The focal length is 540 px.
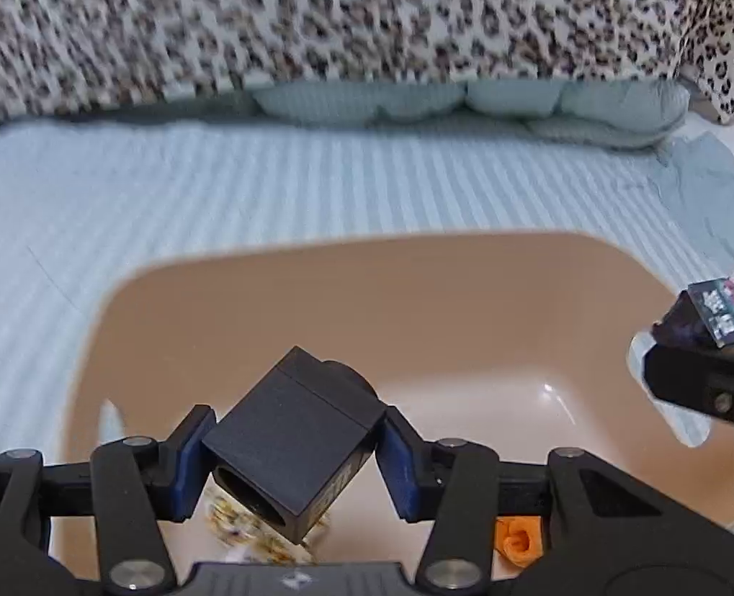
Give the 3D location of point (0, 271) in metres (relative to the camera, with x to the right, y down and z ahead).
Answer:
(-0.302, -0.022, 0.371)

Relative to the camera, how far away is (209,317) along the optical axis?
27.6 centimetres

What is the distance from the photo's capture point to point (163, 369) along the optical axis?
0.276 metres

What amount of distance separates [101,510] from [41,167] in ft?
1.945

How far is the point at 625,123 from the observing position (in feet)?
2.324

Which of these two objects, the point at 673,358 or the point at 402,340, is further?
the point at 402,340

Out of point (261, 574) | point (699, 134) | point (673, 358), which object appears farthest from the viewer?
point (699, 134)

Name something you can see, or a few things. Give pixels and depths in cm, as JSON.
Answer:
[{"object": "small black block", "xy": [293, 442], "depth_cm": 12.1}, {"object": "tan plastic bin", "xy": [441, 280], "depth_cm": 30.4}, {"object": "patterned wrapper", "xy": [239, 528], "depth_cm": 23.6}]

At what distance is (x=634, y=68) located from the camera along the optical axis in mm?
609

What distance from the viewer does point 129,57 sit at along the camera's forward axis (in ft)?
1.858

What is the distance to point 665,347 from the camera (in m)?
0.145

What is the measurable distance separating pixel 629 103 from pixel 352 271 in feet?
1.969

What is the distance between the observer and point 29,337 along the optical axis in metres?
0.322

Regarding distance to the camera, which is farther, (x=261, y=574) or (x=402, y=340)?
(x=402, y=340)

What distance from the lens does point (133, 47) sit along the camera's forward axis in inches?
22.07

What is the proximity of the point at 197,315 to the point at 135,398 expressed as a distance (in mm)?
55

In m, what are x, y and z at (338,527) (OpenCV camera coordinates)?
(-0.012, 0.119, 0.260)

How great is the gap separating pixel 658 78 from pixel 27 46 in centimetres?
83.8
